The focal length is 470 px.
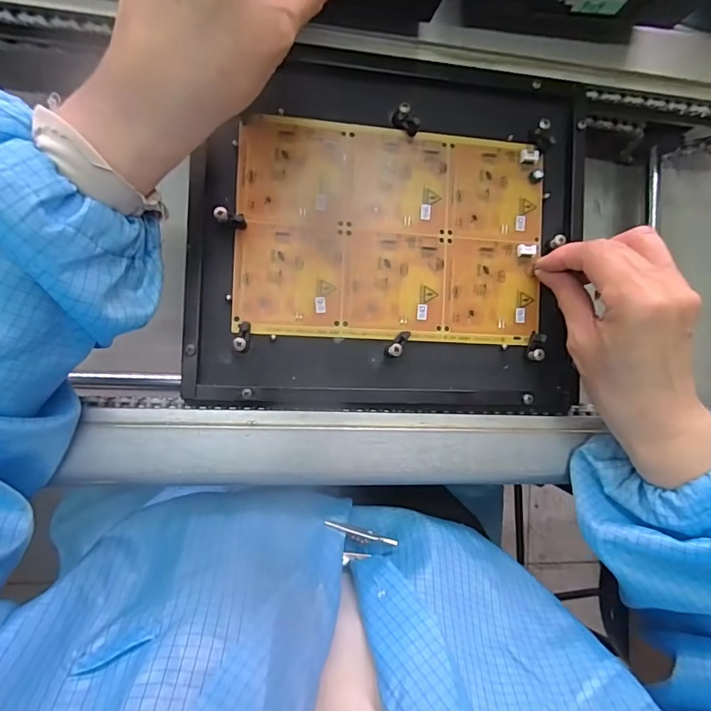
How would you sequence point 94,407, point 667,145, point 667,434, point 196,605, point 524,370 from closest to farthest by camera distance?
point 196,605 < point 667,434 < point 94,407 < point 524,370 < point 667,145

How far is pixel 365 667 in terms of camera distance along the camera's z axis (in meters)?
0.228

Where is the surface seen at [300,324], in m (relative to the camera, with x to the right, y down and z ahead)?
(-0.037, -0.020, 0.312)

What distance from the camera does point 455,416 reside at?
32.7cm

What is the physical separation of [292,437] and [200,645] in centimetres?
12.8

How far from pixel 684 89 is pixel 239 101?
13.93 inches

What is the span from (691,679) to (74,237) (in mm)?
393

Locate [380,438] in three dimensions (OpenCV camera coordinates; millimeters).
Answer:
(17, 55, 311)

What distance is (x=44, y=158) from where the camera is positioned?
0.175 metres

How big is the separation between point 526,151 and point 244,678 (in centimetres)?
35.2

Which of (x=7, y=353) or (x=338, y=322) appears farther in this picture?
(x=338, y=322)

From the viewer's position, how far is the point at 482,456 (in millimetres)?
324

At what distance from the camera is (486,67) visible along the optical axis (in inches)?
12.96

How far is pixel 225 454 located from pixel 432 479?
0.448 feet

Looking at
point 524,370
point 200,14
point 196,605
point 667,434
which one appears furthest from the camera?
point 524,370

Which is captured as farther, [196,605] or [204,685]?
[196,605]

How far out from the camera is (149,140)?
0.183 m

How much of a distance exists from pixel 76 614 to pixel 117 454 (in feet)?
0.299

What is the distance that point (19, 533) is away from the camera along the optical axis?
22.5 cm

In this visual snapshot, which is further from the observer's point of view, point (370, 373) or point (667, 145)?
point (667, 145)

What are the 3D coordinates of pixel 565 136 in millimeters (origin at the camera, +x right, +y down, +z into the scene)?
(150, -157, 336)

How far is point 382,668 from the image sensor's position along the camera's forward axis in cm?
22.0

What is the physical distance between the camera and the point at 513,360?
335 millimetres
